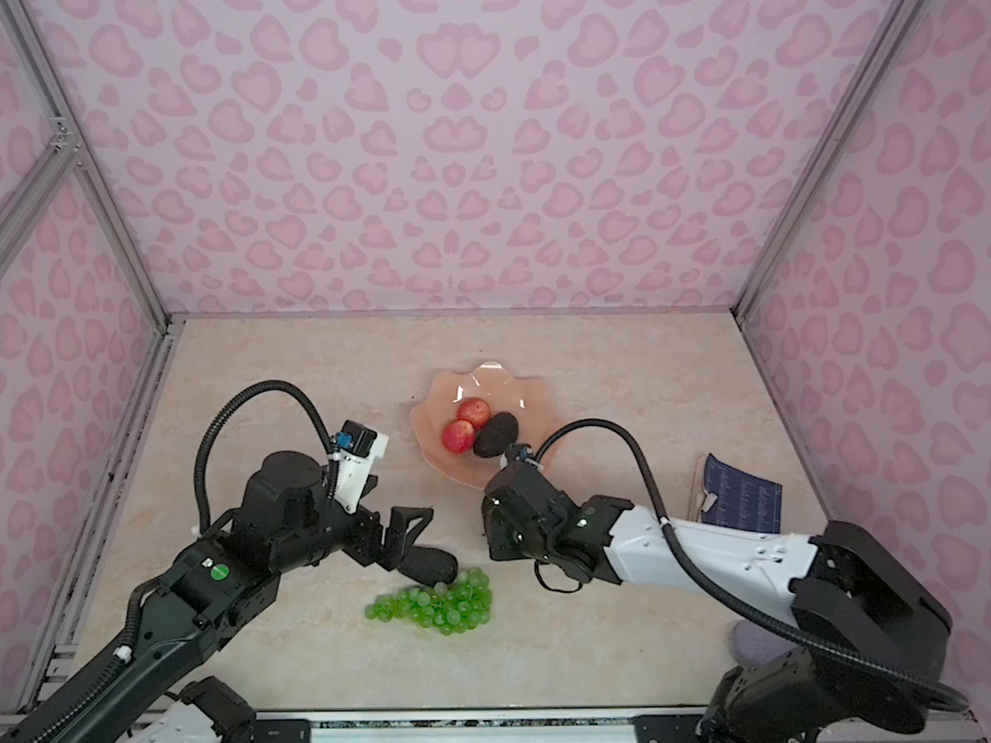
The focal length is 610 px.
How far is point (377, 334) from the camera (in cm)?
120.1
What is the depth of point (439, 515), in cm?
95.4
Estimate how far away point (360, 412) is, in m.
1.083
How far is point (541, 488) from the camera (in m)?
0.680
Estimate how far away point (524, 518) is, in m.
0.689
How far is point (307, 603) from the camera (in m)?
0.870
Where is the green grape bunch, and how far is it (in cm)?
(462, 602), 81.9 cm
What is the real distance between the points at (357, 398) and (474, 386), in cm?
21.3
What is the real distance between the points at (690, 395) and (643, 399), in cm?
8.9
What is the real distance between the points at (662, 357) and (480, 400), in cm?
39.6
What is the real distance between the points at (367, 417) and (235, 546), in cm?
51.3
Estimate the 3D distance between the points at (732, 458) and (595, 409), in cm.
23.5
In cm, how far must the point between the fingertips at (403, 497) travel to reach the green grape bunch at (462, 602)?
19.0
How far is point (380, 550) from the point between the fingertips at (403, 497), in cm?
9.4
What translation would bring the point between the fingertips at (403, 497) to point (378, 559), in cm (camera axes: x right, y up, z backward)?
-2.5, -5.2, 7.8
